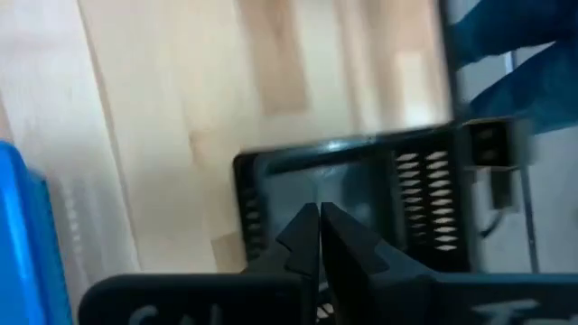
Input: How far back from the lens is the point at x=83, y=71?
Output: About 16.7cm
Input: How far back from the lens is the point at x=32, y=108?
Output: About 15.8cm
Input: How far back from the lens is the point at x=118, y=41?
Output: About 17.3cm
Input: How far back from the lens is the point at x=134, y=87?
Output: About 17.6cm
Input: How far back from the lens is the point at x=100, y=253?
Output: About 17.1cm
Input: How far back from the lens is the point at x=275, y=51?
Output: About 20.9cm
